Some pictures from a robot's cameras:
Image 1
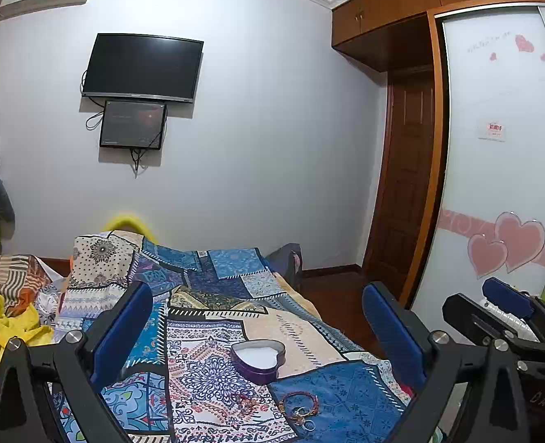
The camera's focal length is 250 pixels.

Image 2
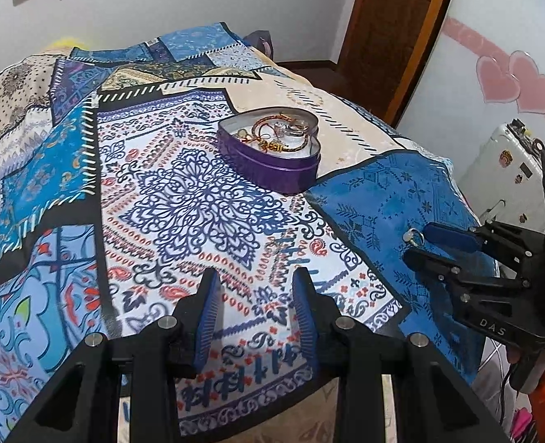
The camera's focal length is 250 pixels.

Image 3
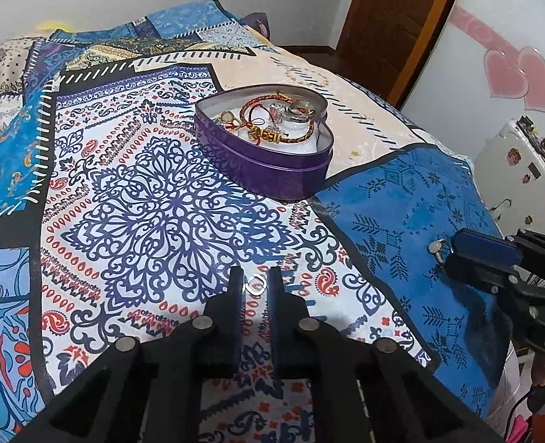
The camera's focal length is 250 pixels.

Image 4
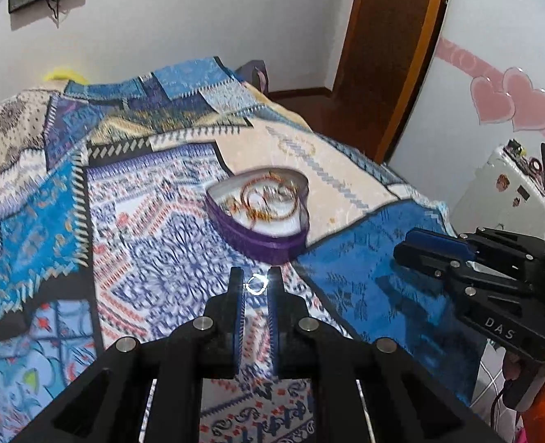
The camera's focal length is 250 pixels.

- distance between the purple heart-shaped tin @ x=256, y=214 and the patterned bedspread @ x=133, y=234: 0.12 m.
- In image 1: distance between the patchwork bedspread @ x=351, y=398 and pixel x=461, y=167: 1.17 m.
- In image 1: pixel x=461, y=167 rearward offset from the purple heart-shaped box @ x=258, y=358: 0.56 m.
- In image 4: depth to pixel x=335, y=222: 0.25 m.
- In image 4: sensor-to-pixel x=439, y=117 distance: 0.89 m.
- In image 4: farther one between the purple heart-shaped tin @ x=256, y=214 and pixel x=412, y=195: Pixel x=412, y=195.
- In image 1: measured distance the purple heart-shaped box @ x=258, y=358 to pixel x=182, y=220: 1.33 m.
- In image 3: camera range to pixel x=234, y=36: 0.48 m.
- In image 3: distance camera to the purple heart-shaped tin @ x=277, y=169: 0.14 m.
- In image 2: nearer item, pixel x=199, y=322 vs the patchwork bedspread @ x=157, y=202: Pixel x=199, y=322.
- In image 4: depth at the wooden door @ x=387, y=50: 1.37 m.
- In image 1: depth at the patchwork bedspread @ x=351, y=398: 0.32 m.
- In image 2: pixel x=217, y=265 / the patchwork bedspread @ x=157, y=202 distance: 0.08 m.
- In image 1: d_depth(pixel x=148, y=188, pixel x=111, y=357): 1.37 m.
